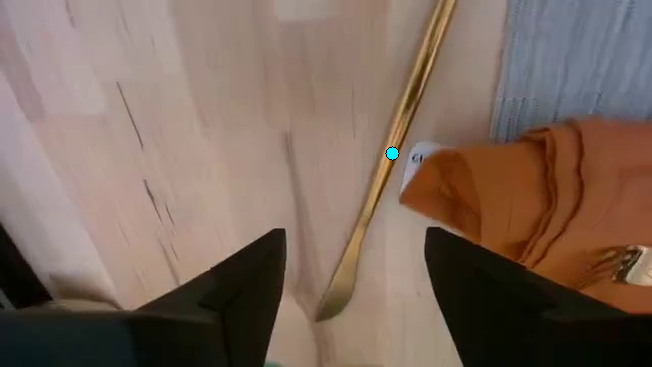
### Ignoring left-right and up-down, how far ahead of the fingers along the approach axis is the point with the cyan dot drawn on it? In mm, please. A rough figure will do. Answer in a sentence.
The approach-axis offset between the TCP and the point with the cyan dot drawn on it is 51 mm.

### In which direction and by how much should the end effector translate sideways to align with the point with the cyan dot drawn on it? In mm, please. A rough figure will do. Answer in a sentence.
Taken left-right from the claw, the point with the cyan dot drawn on it is located 19 mm to the right.

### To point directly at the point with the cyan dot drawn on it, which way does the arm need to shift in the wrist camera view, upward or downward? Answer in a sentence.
The gripper, to aim squarely at the point with the cyan dot drawn on it, must move in the image up.

